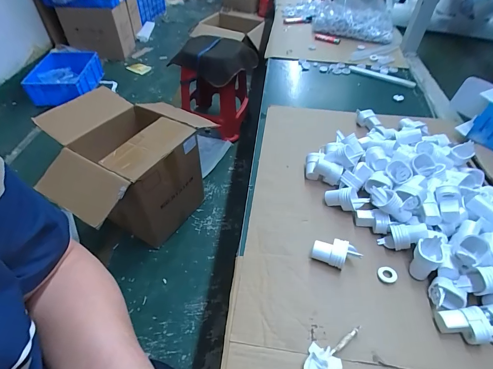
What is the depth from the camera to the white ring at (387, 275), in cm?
38.1
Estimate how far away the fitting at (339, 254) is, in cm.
39.3
